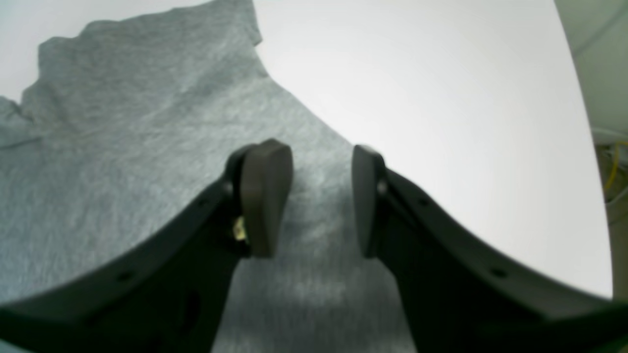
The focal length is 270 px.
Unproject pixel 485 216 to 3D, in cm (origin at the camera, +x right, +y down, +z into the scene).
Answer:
(9.2, 2.2, 14.5)

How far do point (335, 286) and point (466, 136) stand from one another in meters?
0.114

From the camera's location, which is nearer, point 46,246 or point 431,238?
point 431,238

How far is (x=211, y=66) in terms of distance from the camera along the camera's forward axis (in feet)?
0.483

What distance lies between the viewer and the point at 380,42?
17.4 centimetres

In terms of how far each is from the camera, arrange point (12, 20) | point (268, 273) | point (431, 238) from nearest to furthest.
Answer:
point (431, 238), point (268, 273), point (12, 20)

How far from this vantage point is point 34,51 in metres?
0.169

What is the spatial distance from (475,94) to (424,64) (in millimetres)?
36

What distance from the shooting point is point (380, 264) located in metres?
0.135

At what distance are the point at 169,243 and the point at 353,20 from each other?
17.8cm

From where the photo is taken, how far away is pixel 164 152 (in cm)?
14.9

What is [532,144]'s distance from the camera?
0.157 m

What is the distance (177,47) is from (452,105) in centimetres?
17.2

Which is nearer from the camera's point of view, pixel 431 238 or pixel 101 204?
pixel 431 238

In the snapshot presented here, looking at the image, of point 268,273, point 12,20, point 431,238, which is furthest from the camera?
point 12,20

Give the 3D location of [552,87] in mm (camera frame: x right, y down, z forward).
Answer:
(151, -57, 168)

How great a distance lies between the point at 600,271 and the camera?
138 mm

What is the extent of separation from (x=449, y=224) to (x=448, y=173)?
93 mm

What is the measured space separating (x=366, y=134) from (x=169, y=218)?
4.59 inches

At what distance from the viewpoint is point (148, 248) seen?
0.201 feet

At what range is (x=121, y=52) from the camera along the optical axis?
165 millimetres

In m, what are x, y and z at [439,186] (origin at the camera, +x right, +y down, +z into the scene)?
(0.069, 0.005, 0.149)
